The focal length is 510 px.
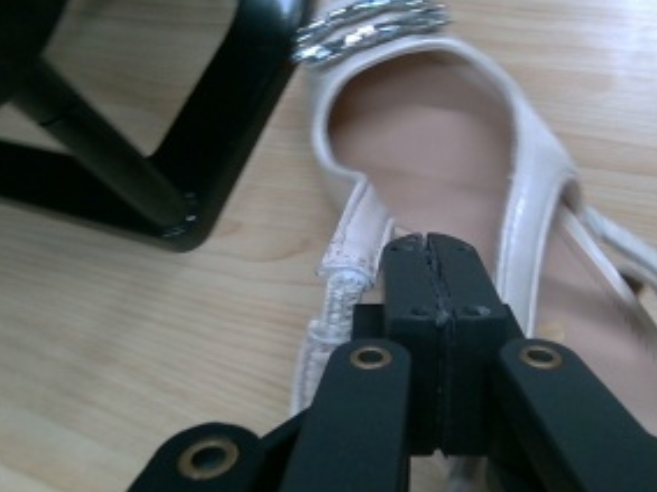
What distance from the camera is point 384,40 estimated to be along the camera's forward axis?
0.613 ft

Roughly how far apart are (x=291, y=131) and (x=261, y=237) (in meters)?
0.055

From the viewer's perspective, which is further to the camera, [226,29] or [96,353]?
[226,29]

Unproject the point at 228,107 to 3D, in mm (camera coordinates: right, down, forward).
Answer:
(-45, -63, 236)

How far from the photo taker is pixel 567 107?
7.71 inches

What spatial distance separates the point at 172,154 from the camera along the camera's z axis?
0.763ft

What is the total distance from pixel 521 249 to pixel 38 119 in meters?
0.143

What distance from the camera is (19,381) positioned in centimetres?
21.6

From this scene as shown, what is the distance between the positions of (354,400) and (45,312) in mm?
206

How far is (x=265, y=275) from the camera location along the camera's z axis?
0.666 ft

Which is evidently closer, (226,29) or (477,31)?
(477,31)

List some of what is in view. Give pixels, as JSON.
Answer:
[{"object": "sandal", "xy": [426, 135]}]

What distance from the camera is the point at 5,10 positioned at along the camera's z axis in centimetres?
13.2

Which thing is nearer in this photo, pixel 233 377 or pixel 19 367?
pixel 233 377

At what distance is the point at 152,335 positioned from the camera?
207mm

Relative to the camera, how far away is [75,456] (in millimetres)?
193

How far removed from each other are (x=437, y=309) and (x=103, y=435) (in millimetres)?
160

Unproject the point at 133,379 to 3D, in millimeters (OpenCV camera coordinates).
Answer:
(-73, 51, 200)
